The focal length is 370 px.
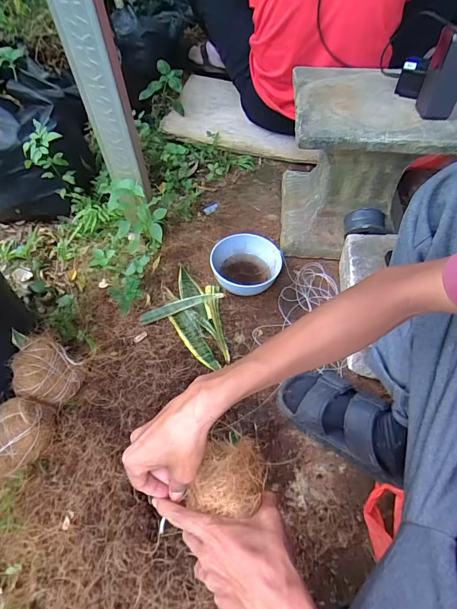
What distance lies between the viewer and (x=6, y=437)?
1.812 ft

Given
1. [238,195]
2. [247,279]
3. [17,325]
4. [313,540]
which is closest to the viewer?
[313,540]

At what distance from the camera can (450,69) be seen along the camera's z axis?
59.3cm

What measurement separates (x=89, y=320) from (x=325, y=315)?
22.11 inches

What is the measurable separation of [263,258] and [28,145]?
0.55 metres

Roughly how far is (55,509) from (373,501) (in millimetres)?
483

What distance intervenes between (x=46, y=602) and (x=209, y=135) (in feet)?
3.49

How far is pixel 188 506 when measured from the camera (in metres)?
0.37

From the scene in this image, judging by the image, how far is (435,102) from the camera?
0.63m

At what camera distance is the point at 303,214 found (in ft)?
2.90

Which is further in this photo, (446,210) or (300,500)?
(300,500)

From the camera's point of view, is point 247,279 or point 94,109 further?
point 247,279

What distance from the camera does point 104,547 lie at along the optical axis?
52.9 cm

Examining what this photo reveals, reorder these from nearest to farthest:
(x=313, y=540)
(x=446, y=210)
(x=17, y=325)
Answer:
1. (x=446, y=210)
2. (x=313, y=540)
3. (x=17, y=325)

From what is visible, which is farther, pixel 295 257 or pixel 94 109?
pixel 295 257

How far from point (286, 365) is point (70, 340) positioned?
1.781 feet

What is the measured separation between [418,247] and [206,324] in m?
0.43

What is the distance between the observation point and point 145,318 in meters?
0.77

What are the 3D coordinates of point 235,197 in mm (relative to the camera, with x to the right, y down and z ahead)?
(20, -290, 995)

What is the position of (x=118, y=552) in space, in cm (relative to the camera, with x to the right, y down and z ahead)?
(-15.1, 33.9, 51.6)

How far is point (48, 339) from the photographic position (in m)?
0.64

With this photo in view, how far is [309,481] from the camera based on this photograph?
60.5 cm

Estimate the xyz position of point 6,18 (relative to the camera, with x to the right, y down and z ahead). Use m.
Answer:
(-0.707, -0.914, 1.166)
